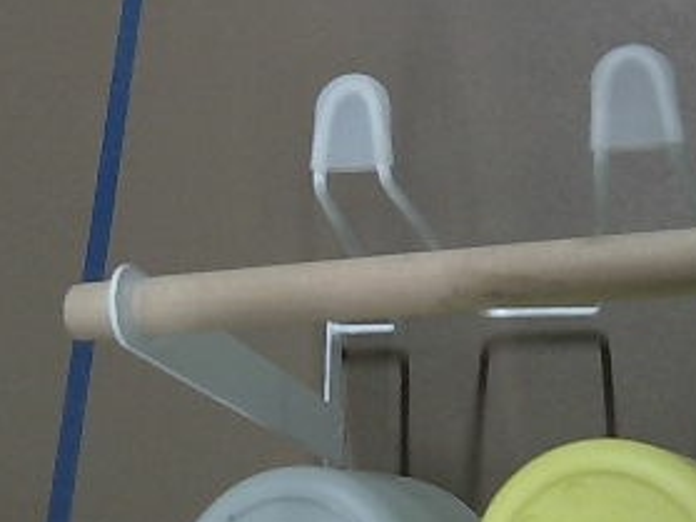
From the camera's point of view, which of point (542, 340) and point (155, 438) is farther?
point (155, 438)

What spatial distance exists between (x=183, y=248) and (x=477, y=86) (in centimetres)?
13.5

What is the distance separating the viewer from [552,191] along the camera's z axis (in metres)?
0.427

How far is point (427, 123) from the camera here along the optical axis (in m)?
0.453

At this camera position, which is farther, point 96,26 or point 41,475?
point 96,26

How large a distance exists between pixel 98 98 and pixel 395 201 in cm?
15.1

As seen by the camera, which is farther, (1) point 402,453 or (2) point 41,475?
(2) point 41,475

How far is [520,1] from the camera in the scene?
0.460 metres

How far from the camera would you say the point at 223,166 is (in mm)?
475

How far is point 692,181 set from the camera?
1.354ft

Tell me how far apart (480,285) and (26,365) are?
0.932ft

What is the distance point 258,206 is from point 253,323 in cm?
21.0

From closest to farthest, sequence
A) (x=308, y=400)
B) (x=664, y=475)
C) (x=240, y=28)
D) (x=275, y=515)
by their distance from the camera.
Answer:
(x=664, y=475), (x=275, y=515), (x=308, y=400), (x=240, y=28)

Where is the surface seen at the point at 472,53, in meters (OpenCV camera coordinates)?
(0.050, -0.083, 0.458)

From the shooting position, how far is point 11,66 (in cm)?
52.6

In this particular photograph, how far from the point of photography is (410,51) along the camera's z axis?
18.38 inches

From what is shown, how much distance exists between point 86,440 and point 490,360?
0.162 m

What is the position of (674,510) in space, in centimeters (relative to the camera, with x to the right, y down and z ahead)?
(6.4, 4.9, 22.5)

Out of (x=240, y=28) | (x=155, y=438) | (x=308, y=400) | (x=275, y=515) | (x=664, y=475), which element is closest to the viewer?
(x=664, y=475)

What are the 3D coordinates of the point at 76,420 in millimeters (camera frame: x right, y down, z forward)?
(-107, 63, 457)

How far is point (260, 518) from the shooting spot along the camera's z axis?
0.823 feet

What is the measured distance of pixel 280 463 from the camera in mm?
423

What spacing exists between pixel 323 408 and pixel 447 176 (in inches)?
4.15
